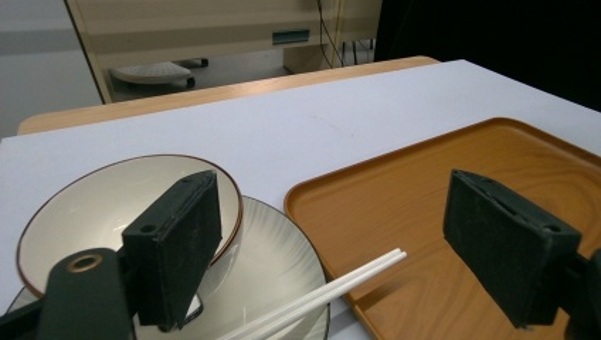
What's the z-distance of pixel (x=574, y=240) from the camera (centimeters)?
Close to 6.1 centimeters.
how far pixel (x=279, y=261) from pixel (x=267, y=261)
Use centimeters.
Somewhere around 1.0 centimeters.
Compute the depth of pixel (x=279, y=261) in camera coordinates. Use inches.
I'd say 8.9 inches.
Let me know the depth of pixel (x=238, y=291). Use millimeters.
I'd say 210 millimeters.
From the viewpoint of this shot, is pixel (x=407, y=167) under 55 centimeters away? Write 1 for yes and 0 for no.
1
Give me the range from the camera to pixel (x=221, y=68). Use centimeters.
Around 193.7 centimeters.
